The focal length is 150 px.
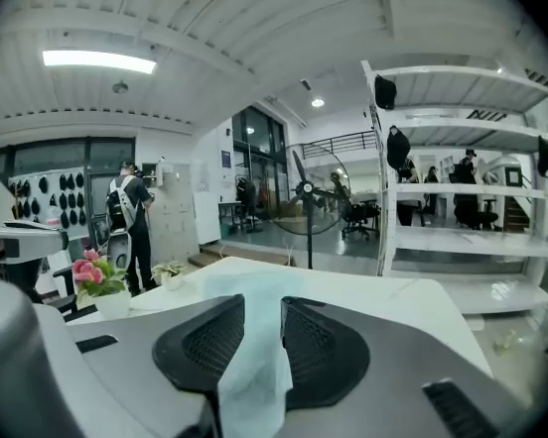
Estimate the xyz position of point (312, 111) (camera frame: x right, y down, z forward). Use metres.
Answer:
(1.762, -4.811, 5.873)

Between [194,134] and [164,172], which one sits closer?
[164,172]

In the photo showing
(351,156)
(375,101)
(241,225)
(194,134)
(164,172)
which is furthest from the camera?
(351,156)

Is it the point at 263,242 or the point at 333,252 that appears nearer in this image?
the point at 333,252

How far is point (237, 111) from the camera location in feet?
7.179

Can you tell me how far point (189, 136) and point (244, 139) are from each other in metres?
2.163

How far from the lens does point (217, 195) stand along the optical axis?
3.384m

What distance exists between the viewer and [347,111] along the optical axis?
18.035ft

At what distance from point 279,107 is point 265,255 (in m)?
5.947

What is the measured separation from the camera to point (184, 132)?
2611 millimetres

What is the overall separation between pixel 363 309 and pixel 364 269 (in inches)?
61.23

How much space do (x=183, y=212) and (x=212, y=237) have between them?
0.771 m

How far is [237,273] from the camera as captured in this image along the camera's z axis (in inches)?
17.58

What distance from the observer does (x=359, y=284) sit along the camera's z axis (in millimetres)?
328

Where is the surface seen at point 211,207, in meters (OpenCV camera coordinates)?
(-1.233, -0.233, 2.837)

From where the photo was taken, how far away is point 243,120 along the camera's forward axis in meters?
4.497

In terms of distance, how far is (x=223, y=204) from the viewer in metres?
3.229

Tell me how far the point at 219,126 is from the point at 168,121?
1375mm

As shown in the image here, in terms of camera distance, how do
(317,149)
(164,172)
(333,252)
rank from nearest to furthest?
1. (317,149)
2. (333,252)
3. (164,172)

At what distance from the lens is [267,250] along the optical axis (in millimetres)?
2254

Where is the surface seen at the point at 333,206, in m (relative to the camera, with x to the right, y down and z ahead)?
(0.507, -0.108, 1.252)

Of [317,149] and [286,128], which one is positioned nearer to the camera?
[317,149]

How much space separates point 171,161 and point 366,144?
6.935 m
